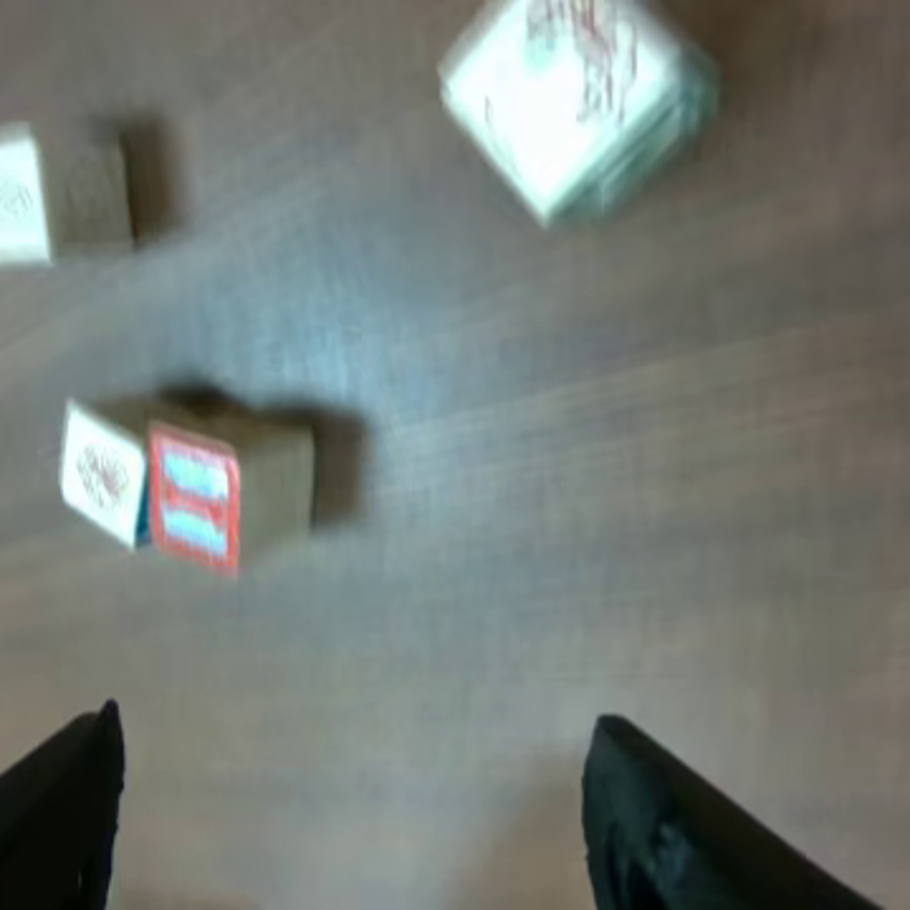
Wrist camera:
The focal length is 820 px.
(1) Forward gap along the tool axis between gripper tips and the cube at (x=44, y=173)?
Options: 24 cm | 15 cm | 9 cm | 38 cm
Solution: 15 cm
